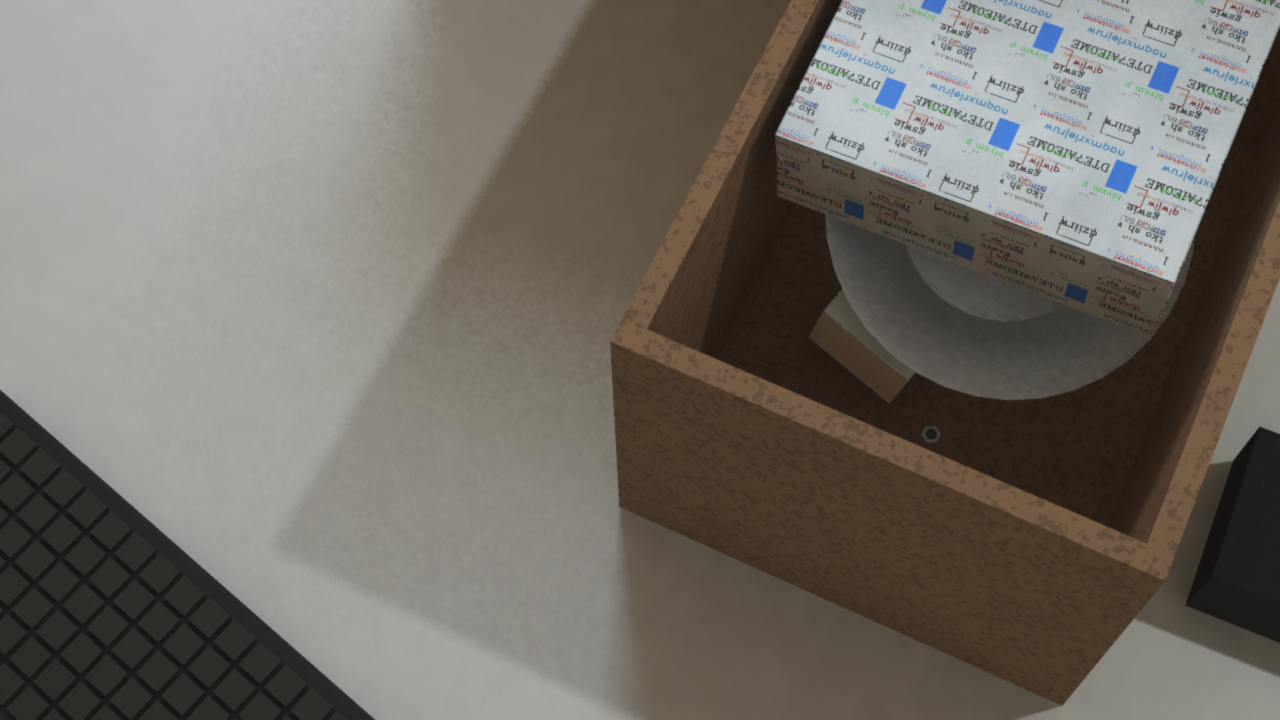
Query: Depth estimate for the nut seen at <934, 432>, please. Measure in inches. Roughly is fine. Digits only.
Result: 41
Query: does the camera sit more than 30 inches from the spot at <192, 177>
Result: Yes.
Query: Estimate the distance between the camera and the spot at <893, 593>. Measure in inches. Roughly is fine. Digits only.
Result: 38
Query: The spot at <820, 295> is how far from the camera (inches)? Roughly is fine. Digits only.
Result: 43
